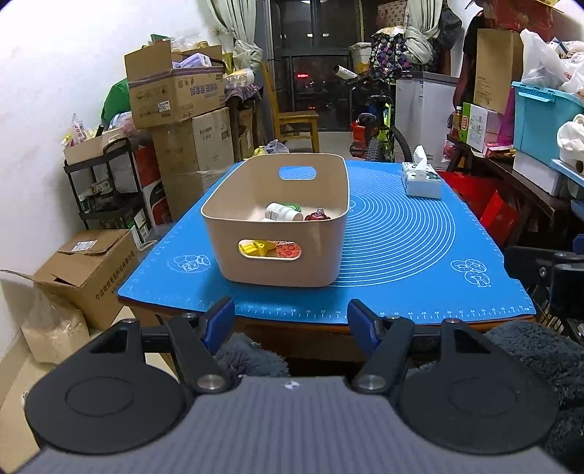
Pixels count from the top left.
Prompt: Give an estimate of the distance between the spot at (x=360, y=221) and the white bottle at (x=281, y=212). Give it in metres.
Response: 0.178

Prompt: The white bottle at (x=281, y=212) is how far from the camera, in metres?
Response: 0.458

Prompt: Estimate the distance from the camera to the spot at (x=344, y=39). Give it in metres.
Response: 2.638

Prompt: Tell me the distance between the camera and the spot at (x=135, y=163). Give it in metres.
Response: 1.091

Prompt: What's the distance from my viewpoint to the spot at (x=203, y=80), in metres?
Response: 1.071

Prompt: Measure how far the spot at (x=300, y=230) and the spot at (x=344, y=39) are from each other. Give it in metres.
Response: 3.408

